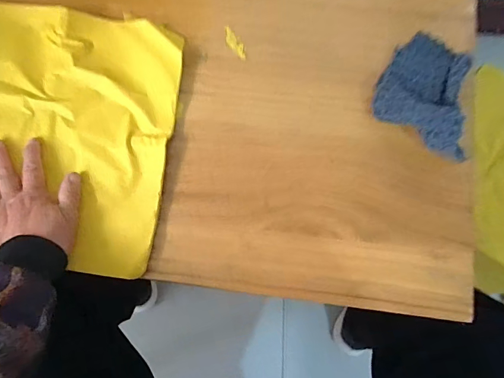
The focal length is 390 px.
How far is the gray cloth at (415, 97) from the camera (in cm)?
41.4
